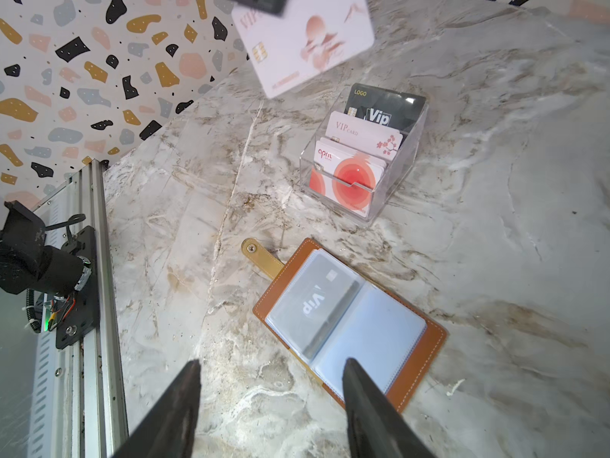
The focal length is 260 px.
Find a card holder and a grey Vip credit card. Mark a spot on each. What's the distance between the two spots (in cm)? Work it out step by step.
Card holder: pixel (397, 385), depth ≈ 21.3 cm
Grey Vip credit card: pixel (392, 108), depth ≈ 27.6 cm
Offset across the image ≈ 24.4 cm
Depth offset = 27.6 - 21.3 = 6.3 cm
Total distance = √(offset across the image² + depth offset²) = √(24.4² + 6.3²) = 25.2 cm
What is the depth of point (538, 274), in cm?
21.6
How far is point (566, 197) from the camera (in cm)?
23.4
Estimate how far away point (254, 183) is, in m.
0.386
